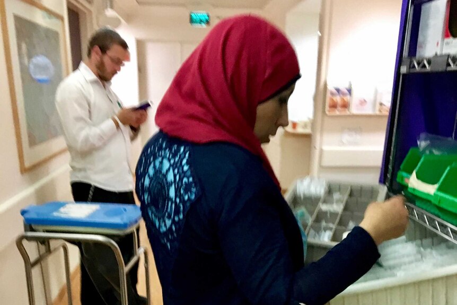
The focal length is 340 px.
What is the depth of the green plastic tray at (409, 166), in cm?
114.6
